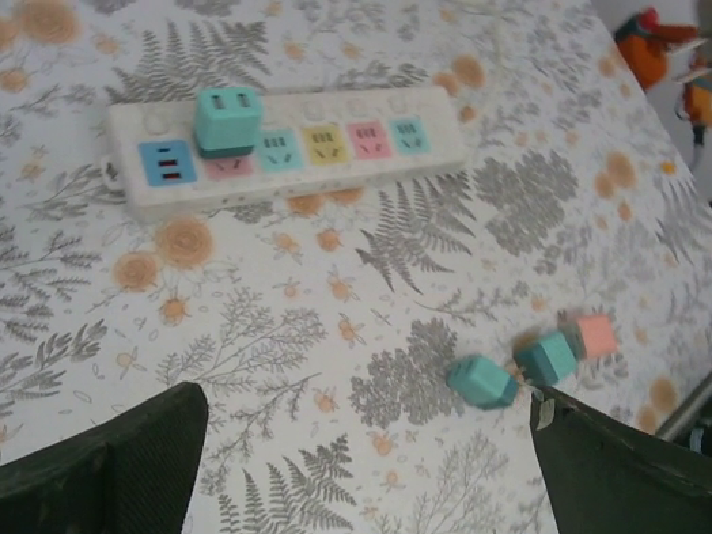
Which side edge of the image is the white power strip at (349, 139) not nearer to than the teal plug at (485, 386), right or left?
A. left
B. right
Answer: B. right
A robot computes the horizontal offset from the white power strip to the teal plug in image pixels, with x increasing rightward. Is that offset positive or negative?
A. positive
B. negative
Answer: A. positive
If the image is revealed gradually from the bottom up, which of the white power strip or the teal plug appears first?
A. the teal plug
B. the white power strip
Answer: A. the teal plug
